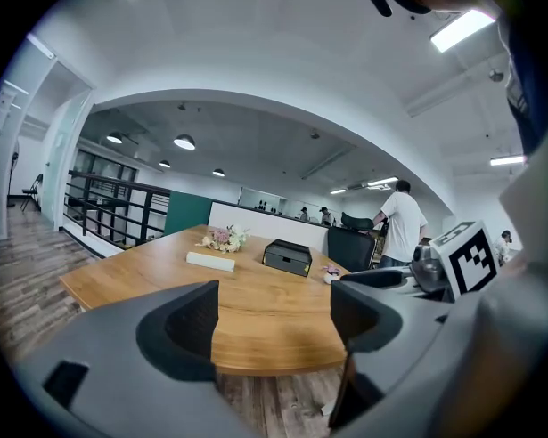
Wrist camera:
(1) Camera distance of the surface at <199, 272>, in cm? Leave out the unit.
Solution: 36.1
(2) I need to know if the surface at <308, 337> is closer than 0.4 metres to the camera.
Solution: yes
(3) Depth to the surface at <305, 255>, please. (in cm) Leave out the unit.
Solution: 62.2
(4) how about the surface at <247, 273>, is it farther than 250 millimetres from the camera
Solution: yes
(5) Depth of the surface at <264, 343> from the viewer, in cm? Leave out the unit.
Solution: 18.8
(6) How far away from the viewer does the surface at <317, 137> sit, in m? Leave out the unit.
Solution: 2.634
